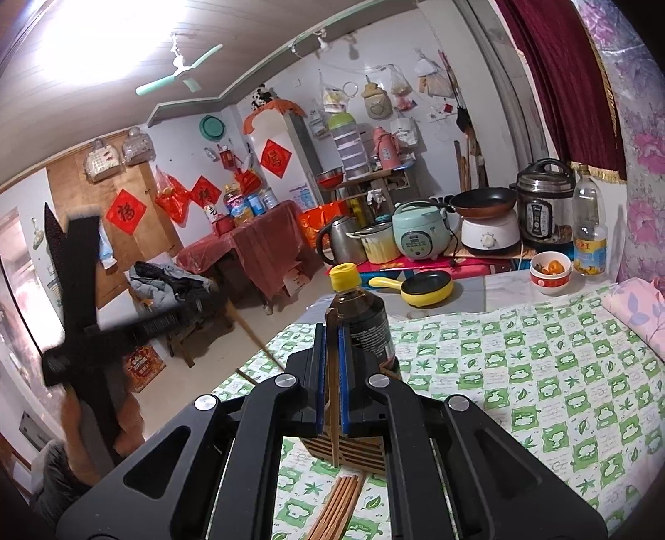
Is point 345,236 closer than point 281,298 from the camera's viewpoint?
Yes

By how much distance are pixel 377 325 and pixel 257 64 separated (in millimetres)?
2778

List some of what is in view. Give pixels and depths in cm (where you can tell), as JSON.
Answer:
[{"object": "oil bottle", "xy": [587, 232]}, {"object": "pink pillow", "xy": [635, 307]}, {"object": "bowl", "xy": [550, 271], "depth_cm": 46.8}, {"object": "yellow pan", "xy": [424, 286], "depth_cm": 68.1}]

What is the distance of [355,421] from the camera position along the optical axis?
6.4 cm

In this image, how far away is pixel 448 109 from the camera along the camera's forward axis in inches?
70.38

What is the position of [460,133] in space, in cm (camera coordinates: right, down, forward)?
(112.9, -117.7, 185.4)

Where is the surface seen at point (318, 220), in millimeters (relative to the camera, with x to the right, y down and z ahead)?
(-126, -387, 2178)

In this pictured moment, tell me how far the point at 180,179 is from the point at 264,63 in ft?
4.93

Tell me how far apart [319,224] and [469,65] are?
193.1cm

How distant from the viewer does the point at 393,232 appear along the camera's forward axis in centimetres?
100.9

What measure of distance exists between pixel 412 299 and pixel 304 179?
206.3cm

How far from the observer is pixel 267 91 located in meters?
2.21

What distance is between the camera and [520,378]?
310 mm

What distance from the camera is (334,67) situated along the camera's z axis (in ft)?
6.59

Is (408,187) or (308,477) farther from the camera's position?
(408,187)

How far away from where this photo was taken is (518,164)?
1.57 meters

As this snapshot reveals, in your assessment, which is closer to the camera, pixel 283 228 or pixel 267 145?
pixel 283 228

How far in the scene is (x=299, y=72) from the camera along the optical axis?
7.099 ft
